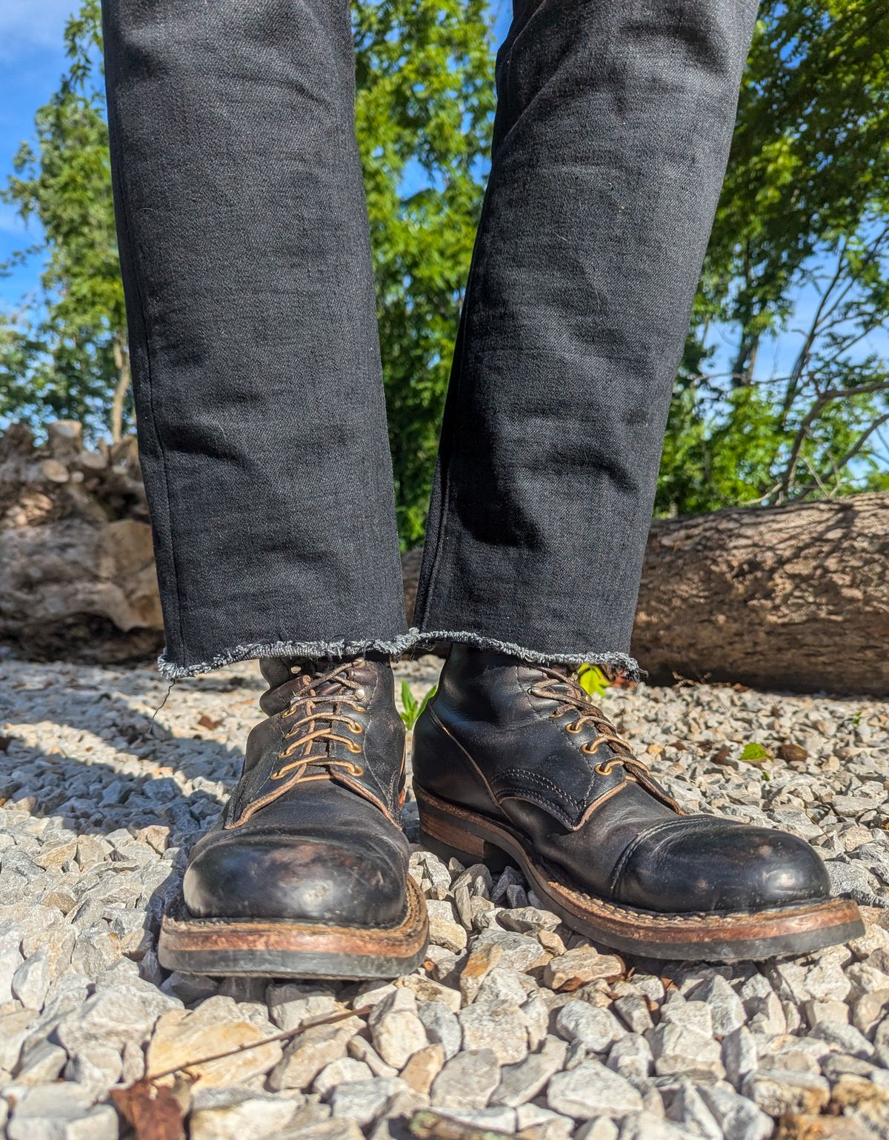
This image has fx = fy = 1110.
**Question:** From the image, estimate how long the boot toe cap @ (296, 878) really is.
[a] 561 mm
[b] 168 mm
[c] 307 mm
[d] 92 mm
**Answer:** d

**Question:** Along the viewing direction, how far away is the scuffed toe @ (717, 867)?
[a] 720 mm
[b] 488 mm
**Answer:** b

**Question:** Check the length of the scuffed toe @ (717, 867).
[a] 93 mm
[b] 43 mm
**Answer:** a

